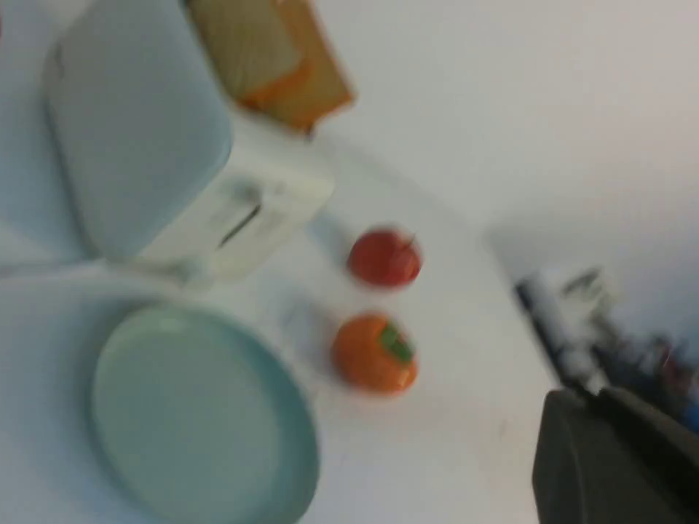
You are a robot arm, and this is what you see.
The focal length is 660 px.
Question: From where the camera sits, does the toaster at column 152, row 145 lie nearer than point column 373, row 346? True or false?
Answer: True.

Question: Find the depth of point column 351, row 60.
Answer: 88.1 cm.

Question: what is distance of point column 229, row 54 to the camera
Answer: 46.2 cm.

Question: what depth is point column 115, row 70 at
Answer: 47.1 cm.

